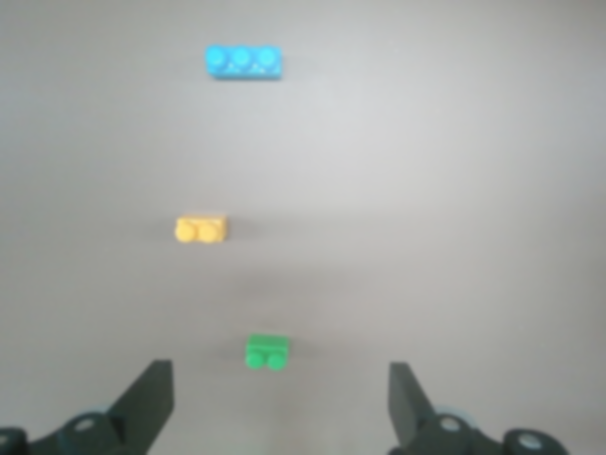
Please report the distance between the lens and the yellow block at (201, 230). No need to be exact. About 20 inches
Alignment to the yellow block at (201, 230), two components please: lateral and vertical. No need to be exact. Left by 5 inches, up by 1 inch
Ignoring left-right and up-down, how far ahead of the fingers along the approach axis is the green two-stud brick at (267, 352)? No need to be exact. About 15 inches
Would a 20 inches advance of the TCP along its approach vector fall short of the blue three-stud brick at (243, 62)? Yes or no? No
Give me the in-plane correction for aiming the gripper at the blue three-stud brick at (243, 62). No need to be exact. Left by 3 inches, up by 10 inches
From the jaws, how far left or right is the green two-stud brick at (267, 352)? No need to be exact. Left by 2 inches
